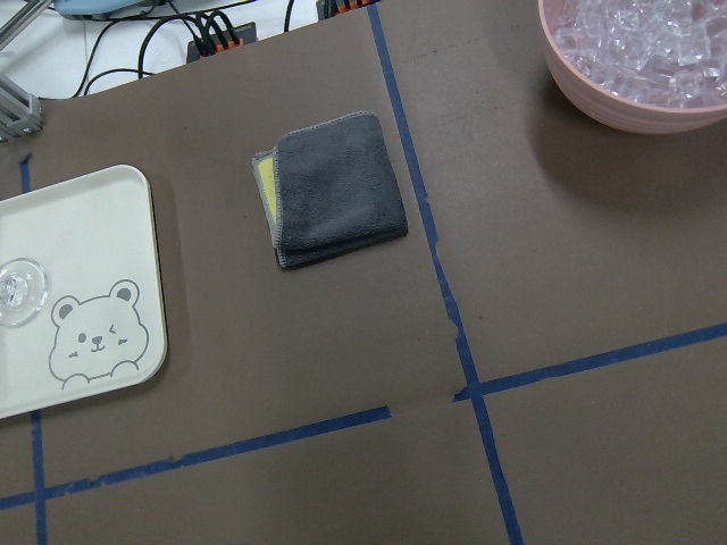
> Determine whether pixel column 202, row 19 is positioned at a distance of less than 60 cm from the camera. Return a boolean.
false
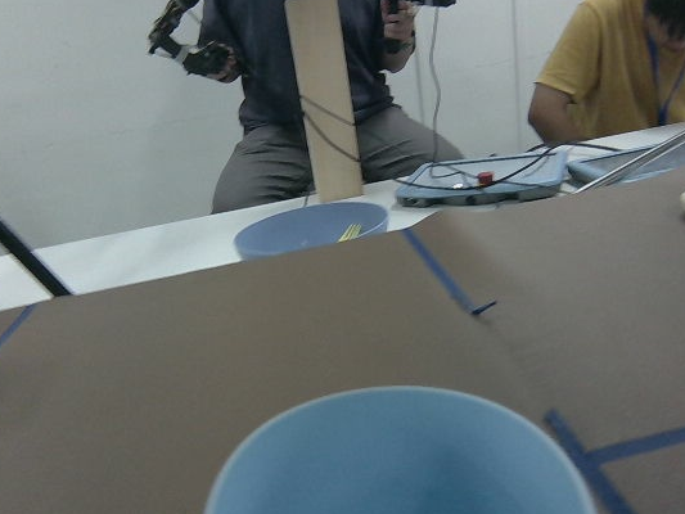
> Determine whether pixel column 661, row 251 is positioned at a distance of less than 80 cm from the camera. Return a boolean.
true
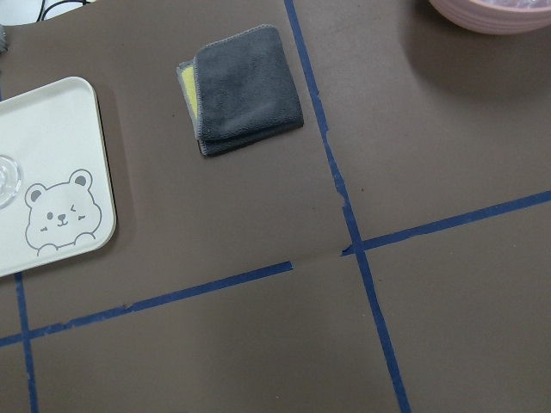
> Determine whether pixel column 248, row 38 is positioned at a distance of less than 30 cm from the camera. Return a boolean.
false
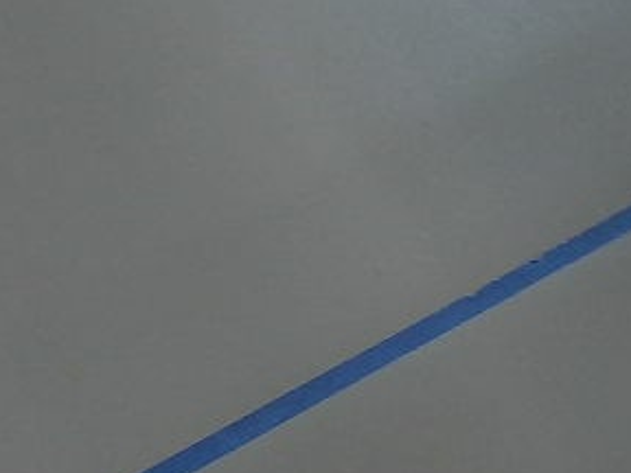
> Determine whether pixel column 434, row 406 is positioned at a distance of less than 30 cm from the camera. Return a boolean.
false
